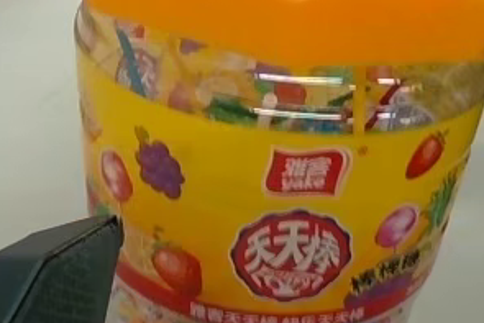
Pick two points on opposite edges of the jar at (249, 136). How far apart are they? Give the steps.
Actual size ≈ 10.8 cm
Edges: (85, 144), (478, 125)
Apparent size = √((478 − 85)² + (144 − 125)²) = 393 px
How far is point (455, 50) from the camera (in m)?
0.15
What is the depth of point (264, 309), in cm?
18.0
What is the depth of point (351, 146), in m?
0.15
